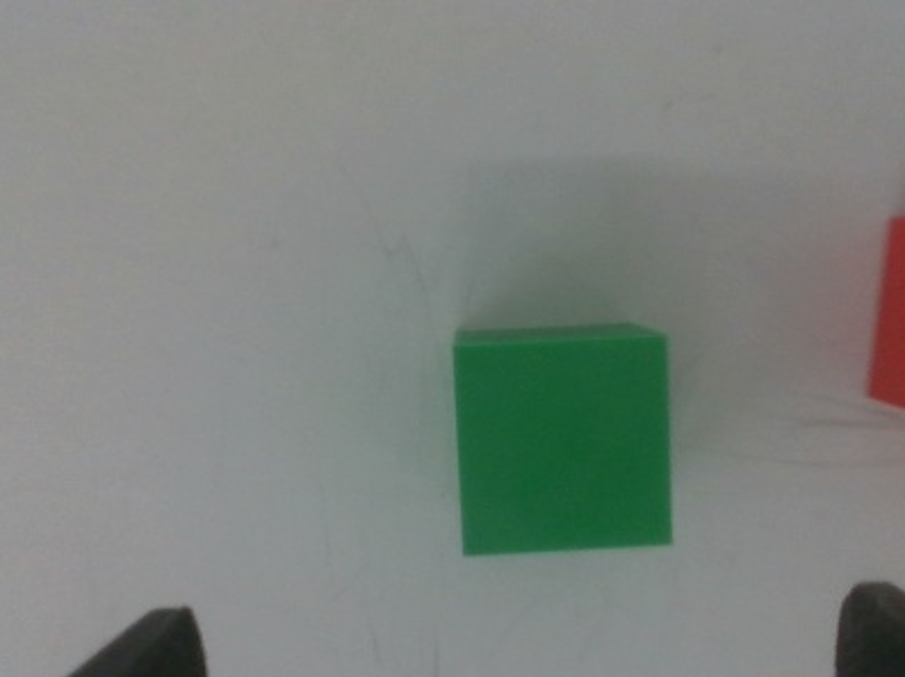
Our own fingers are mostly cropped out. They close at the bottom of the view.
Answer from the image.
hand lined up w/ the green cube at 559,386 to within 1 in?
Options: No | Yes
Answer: Yes
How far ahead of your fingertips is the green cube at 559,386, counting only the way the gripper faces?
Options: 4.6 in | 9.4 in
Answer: 4.6 in
